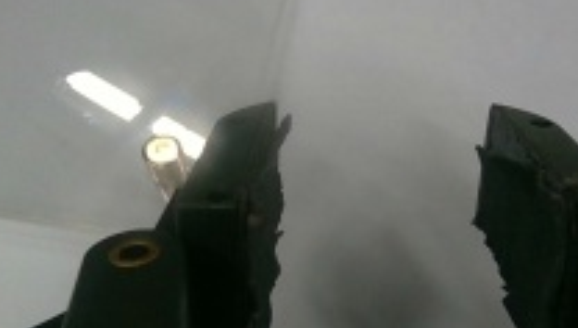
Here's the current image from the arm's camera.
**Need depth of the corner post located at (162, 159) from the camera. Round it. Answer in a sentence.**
From the lens, the corner post located at (162, 159) is about 0.13 m away.

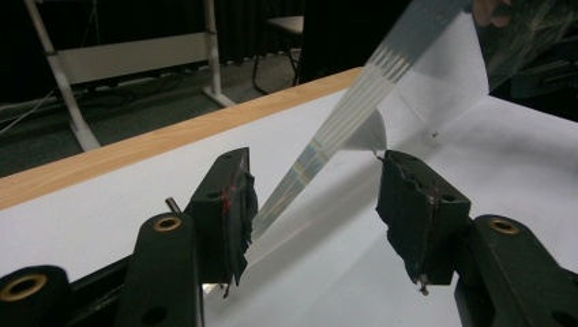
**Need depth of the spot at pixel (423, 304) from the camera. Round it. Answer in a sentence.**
From the lens, the spot at pixel (423, 304) is about 0.19 m away.

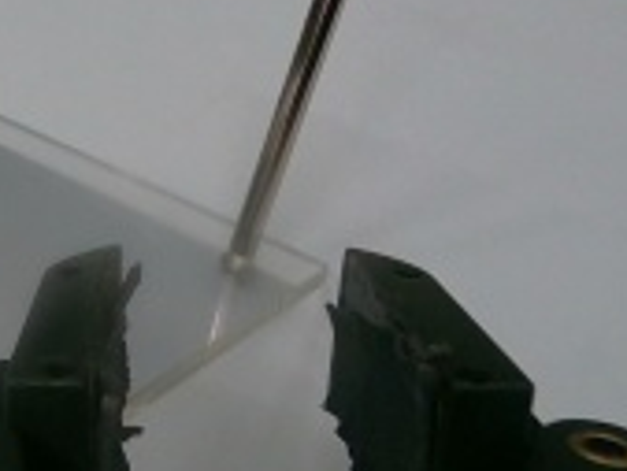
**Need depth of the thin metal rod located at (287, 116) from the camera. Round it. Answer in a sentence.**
From the lens, the thin metal rod located at (287, 116) is about 0.16 m away.

